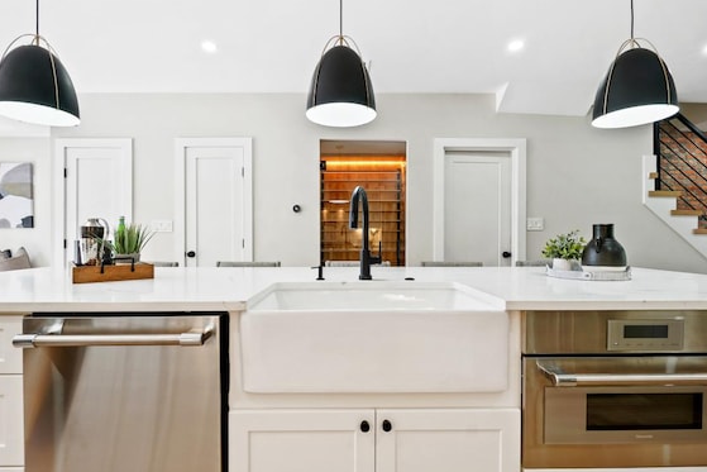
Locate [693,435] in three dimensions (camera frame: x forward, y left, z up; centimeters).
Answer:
(102, -93, -55)

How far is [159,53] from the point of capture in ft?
10.7

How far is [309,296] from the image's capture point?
138cm

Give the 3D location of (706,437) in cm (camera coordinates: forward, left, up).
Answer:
(102, -96, -55)

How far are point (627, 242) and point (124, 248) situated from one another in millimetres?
4638

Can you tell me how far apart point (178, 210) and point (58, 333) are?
3137 mm

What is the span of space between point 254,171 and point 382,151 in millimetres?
1869

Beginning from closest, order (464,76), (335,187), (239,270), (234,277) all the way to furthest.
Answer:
(234,277) → (239,270) → (464,76) → (335,187)

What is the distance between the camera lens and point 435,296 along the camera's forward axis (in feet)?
4.61

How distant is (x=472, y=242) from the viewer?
407 centimetres

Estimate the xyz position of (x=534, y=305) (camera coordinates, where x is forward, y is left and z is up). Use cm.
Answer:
(99, -48, -19)

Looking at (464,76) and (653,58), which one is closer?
(653,58)

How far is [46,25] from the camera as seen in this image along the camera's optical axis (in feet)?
9.56

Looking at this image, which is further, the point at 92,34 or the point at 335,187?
the point at 335,187

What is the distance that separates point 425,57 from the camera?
3.41m

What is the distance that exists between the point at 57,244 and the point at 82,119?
134 centimetres

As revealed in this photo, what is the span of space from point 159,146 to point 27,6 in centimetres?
143

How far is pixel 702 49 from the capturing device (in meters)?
3.32

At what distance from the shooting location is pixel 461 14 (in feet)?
9.74

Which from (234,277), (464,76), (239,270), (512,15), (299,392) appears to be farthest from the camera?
(464,76)

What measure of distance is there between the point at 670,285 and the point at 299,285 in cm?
131

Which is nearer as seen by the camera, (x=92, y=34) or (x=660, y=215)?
(x=92, y=34)

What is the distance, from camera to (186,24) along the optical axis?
2.98 m
